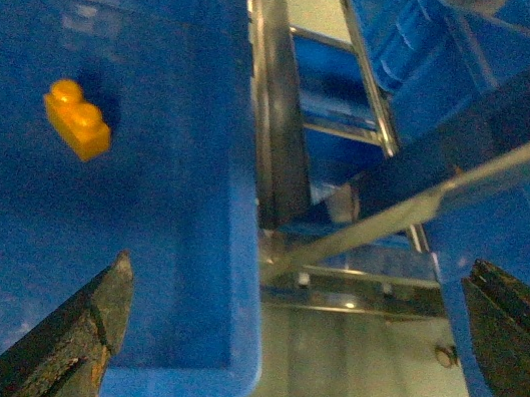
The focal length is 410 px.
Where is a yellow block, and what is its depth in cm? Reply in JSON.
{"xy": [74, 117], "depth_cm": 36.2}
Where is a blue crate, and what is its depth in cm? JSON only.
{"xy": [439, 54], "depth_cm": 55.3}
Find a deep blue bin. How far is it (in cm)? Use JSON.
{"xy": [141, 20], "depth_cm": 50.3}
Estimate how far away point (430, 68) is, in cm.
56.9
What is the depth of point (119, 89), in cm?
44.8
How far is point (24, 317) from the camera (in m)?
0.313
